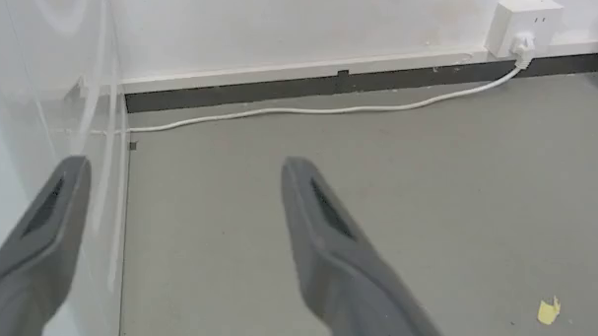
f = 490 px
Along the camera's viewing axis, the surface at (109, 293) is 0.493 metres out.
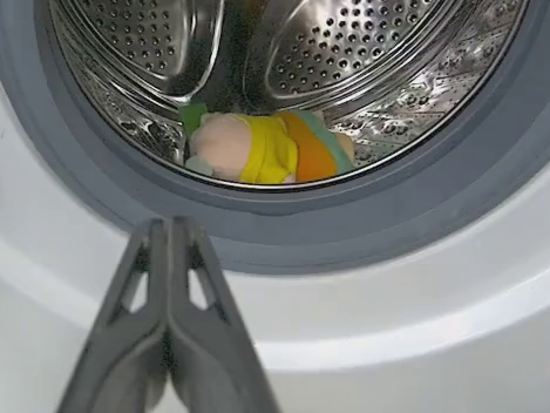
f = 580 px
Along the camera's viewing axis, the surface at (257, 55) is 0.720 metres out.
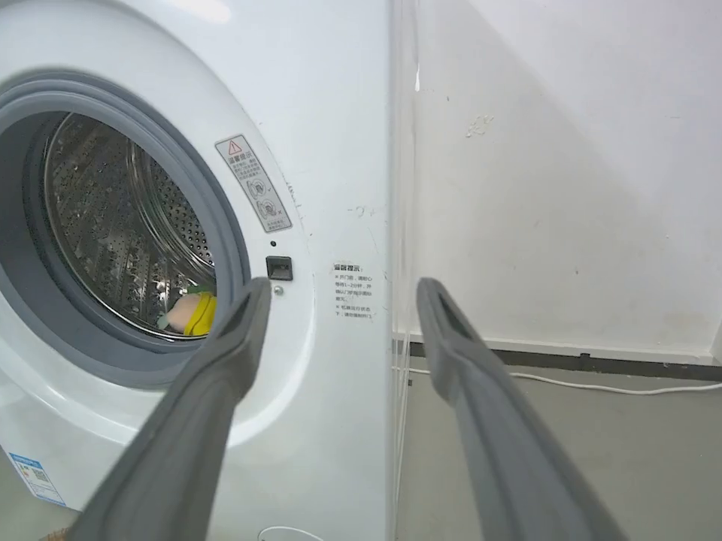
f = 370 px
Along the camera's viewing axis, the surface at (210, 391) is 0.071 metres out.
